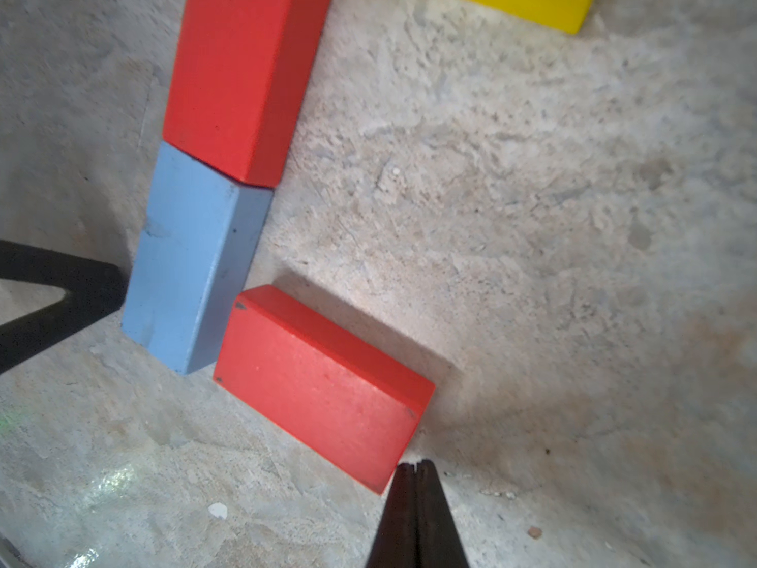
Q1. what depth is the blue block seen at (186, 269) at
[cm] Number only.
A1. 10.0

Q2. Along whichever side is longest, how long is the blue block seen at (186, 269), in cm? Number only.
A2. 6.1

